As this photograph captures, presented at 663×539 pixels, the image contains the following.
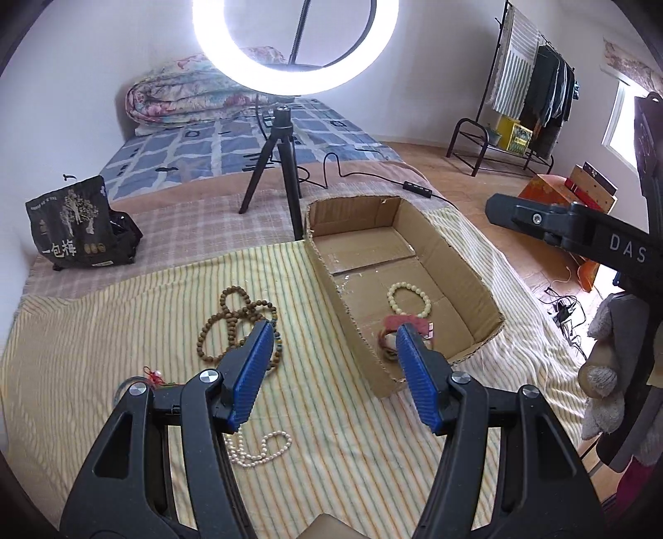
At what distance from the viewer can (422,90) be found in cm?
153.6

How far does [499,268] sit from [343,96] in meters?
1.553

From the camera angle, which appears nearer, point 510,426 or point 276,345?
point 510,426

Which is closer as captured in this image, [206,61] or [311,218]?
[311,218]

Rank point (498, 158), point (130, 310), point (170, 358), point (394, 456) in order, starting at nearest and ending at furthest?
point (394, 456), point (170, 358), point (130, 310), point (498, 158)

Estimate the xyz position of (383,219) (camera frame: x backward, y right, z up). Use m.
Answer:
(-0.416, 0.084, 0.070)

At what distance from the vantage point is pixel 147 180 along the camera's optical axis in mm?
501

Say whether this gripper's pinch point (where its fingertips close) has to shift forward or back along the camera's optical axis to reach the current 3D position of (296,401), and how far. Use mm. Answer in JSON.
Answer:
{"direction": "forward", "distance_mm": 92}

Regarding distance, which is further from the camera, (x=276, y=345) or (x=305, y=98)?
(x=305, y=98)

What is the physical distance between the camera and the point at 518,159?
2186 millimetres

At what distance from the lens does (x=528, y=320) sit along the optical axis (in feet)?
1.050

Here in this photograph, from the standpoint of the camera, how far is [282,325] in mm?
284

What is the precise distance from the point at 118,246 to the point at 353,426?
388 mm

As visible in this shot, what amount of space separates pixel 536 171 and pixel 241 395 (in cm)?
359.2

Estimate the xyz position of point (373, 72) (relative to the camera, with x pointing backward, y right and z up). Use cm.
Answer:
(-136.2, 27.6, 127.0)

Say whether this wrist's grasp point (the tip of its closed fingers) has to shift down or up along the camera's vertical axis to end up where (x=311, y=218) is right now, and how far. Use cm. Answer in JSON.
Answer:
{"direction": "up", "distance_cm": 9.7}

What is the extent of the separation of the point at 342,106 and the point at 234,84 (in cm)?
90.0

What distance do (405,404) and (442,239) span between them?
0.735ft

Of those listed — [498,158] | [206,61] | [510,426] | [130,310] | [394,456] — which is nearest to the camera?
[510,426]

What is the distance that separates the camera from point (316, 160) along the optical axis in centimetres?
62.9

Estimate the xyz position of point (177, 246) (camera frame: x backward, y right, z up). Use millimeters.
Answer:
(-347, -242, 24)

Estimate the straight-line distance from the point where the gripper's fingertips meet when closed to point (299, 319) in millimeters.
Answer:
168

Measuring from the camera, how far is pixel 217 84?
78.2cm

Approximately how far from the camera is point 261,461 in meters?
0.174

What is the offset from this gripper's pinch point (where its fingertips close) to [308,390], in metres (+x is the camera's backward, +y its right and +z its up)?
(-0.102, -0.024, -0.094)

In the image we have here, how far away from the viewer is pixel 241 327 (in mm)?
273

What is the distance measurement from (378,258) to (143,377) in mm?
347
